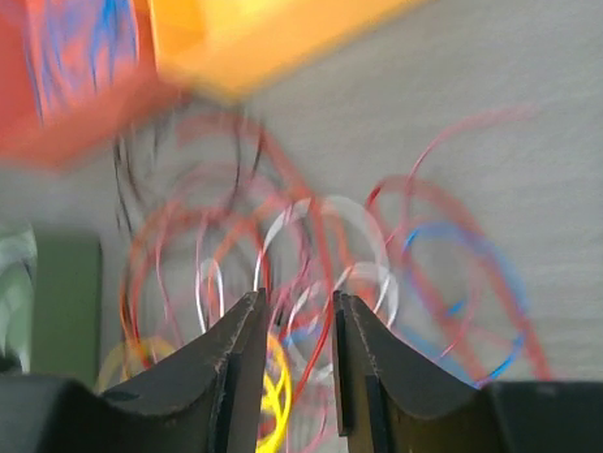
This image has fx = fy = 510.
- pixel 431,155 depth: 28.5 cm
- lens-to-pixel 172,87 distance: 36.6 cm
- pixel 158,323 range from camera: 36.6 cm
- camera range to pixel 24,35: 47.7 cm
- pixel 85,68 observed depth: 43.9 cm
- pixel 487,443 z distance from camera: 3.6 cm
